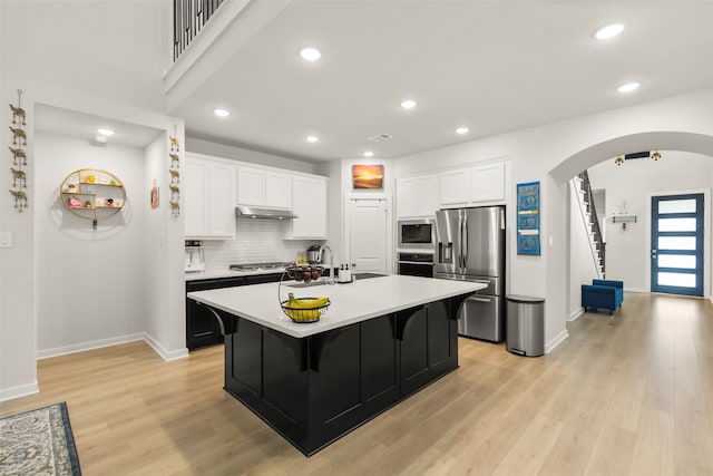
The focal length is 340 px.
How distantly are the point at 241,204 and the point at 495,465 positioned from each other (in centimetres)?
407

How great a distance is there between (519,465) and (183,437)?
7.14 ft

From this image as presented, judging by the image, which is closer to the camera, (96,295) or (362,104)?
(362,104)

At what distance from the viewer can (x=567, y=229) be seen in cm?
514

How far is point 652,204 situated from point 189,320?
9.80 m

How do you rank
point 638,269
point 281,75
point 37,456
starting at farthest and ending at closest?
point 638,269 → point 281,75 → point 37,456

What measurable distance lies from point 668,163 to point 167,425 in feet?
34.0

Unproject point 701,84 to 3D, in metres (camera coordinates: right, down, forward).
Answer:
(3.07, -1.37, 3.01)

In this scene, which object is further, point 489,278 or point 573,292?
point 573,292

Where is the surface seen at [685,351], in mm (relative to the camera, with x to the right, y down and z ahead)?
(3884, 1341, 3988)

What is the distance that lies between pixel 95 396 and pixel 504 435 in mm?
3323

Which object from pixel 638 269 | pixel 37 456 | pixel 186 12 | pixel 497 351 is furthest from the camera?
pixel 638 269

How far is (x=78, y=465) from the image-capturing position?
2.02m

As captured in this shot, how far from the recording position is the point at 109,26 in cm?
338

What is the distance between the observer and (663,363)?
3607 mm

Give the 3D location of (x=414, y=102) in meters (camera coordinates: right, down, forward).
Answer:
(0.59, -1.38, 3.44)

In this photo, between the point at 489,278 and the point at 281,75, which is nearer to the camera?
the point at 281,75

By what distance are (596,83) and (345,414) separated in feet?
11.3

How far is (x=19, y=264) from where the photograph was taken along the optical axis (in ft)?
9.55

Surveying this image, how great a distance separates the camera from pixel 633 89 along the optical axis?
3.12 metres

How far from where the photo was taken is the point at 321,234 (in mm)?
5828

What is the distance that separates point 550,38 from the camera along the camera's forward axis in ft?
7.66

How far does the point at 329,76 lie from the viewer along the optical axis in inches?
114
